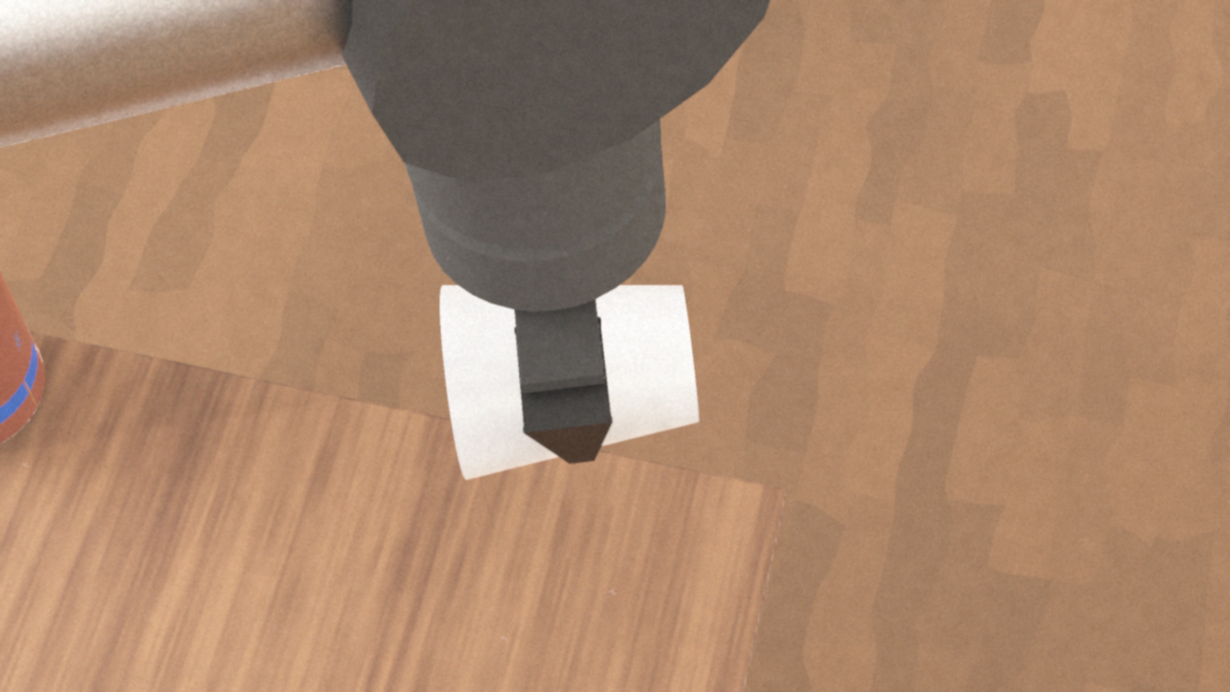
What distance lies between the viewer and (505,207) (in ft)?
1.898

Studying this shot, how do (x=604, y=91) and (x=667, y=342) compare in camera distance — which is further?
(x=667, y=342)

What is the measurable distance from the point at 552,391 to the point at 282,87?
1.351m

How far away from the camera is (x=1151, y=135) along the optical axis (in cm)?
189.4

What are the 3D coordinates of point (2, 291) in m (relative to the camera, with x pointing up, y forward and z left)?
(0.024, 0.964, 0.271)

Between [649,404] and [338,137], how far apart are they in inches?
48.66

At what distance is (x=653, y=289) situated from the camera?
2.343 ft

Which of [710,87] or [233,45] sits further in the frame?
[710,87]

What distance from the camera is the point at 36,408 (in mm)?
1027

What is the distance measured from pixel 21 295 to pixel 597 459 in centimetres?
94.3

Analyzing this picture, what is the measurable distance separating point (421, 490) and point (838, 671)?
717 mm

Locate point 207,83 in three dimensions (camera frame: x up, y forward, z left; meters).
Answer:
(0.057, 0.474, 0.089)

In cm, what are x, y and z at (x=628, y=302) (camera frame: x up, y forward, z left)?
(1.4, 70.7, -0.5)

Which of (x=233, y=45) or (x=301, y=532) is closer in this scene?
(x=233, y=45)

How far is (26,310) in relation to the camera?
1.813m

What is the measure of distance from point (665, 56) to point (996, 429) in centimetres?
128.1

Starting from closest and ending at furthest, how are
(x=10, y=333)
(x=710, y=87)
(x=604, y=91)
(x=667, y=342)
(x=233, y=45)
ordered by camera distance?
1. (x=233, y=45)
2. (x=604, y=91)
3. (x=667, y=342)
4. (x=10, y=333)
5. (x=710, y=87)

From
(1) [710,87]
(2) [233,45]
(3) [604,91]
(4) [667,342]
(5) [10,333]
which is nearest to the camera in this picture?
(2) [233,45]

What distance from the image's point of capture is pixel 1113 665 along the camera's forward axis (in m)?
1.656

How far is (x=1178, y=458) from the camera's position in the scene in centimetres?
174.1

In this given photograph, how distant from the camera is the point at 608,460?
1.018m

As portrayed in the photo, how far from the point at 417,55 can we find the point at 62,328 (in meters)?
1.397

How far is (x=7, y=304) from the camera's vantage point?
3.186 feet
